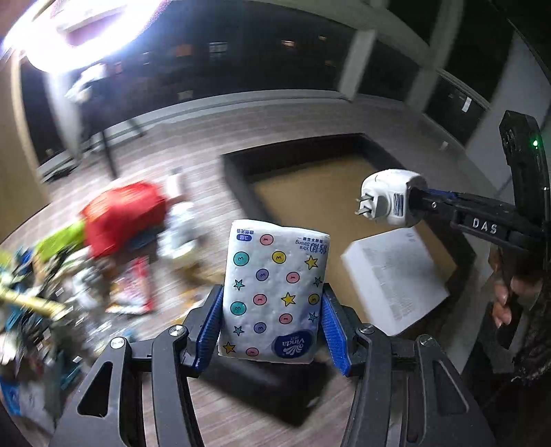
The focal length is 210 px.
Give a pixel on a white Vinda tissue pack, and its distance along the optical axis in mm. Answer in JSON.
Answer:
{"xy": [273, 292], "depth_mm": 104}

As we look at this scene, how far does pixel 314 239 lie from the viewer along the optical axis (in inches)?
4.41

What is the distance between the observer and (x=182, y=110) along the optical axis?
0.423 m

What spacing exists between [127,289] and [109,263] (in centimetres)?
4.9

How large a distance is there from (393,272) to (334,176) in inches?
8.05

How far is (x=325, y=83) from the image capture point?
0.614 meters

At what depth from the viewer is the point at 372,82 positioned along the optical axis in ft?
2.261

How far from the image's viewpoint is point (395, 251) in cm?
23.5

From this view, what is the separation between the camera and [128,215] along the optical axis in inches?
7.68

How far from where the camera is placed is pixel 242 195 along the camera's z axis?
0.836 feet

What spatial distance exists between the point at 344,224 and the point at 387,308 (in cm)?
14.3

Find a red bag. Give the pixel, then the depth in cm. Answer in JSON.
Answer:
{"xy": [127, 213], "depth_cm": 19.4}

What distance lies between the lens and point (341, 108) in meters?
0.595

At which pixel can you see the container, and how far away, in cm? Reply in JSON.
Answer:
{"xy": [238, 179], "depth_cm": 25.2}

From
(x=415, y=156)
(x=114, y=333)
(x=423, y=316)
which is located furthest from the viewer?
(x=415, y=156)

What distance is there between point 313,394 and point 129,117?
62.6 cm

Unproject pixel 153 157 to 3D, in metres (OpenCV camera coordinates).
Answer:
(-0.221, -0.139, 0.330)

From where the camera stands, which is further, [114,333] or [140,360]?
[114,333]

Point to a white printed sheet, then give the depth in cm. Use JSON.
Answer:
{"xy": [393, 275], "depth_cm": 21.4}

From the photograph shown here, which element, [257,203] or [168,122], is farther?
[168,122]

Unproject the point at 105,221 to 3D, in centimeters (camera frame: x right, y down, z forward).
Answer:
(-18.8, -1.3, 18.4)
